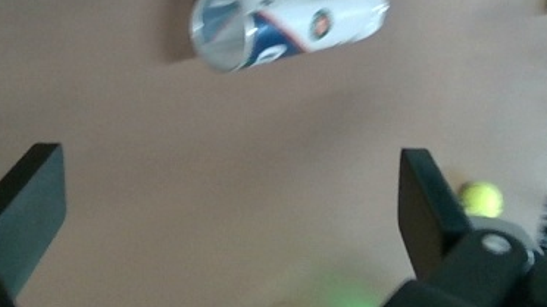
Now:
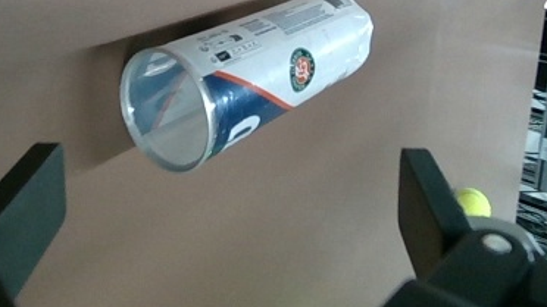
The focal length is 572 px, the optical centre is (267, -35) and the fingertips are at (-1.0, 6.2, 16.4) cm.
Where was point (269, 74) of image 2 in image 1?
[295, 21]
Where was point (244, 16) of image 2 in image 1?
out of view
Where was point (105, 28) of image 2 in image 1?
out of view
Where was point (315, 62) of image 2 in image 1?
[331, 22]
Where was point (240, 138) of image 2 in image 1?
[266, 60]
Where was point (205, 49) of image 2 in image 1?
out of view
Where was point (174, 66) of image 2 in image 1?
[233, 2]
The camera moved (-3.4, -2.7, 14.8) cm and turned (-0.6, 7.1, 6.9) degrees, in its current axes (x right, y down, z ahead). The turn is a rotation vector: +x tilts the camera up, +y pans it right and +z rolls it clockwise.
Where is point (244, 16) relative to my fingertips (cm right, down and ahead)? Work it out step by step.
Same point in image 1: out of view, so can't triangulate
Depth by eye: about 42.0 cm
Right of the camera = (x - centre x) * depth / focal length = (244 - 267) * 42.0 / 572 = -1.7 cm
Down from the camera = (y - centre y) * depth / focal length = (16 - (-35)) * 42.0 / 572 = 3.7 cm
From the fingertips = (right, down, depth) - fingertips = (-1.7, 3.7, 42.0) - (-1.0, 6.2, 16.4) = (-0.7, -2.5, 25.6) cm
Is that point where the fingertips would close? no
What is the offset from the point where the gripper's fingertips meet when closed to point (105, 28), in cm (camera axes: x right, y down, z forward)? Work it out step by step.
Same point in image 1: out of view, so can't triangulate
Depth by eye: about 34.1 cm
Right of the camera = (x - centre x) * depth / focal length = (105 - 267) * 34.1 / 572 = -9.7 cm
Down from the camera = (y - centre y) * depth / focal length = (28 - (-35)) * 34.1 / 572 = 3.8 cm
From the fingertips = (right, down, depth) - fingertips = (-9.7, 3.8, 34.1) - (-1.0, 6.2, 16.4) = (-8.7, -2.4, 17.7) cm
Is that point where the fingertips would close? no
